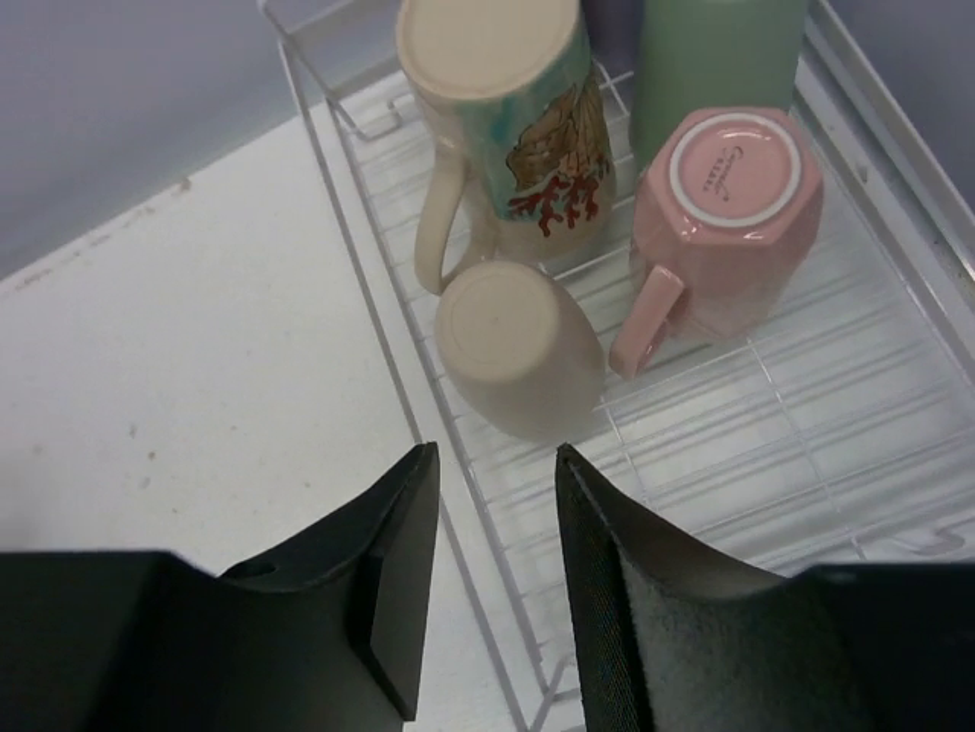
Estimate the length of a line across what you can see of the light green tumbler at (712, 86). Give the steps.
Actual size ≈ 7.3 cm
Endpoints: (634, 86), (792, 86)
Size in pixels = 792 - 634 = 158 px
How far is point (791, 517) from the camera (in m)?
0.339
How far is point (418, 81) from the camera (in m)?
0.232
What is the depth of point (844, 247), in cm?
36.1
